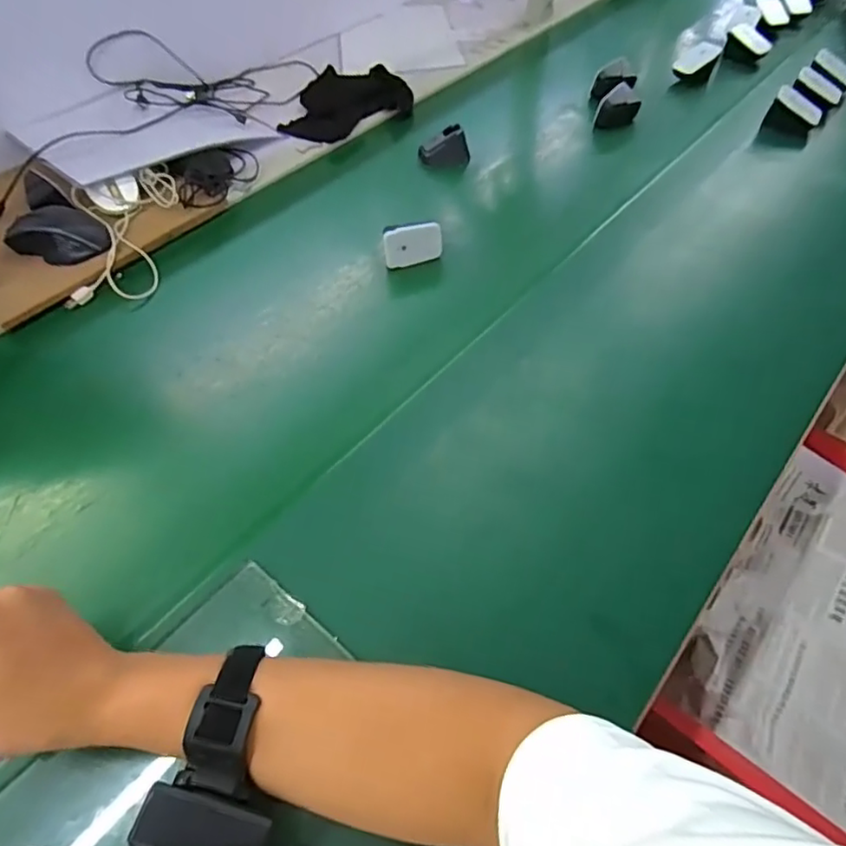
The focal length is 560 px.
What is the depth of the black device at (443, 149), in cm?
79.3
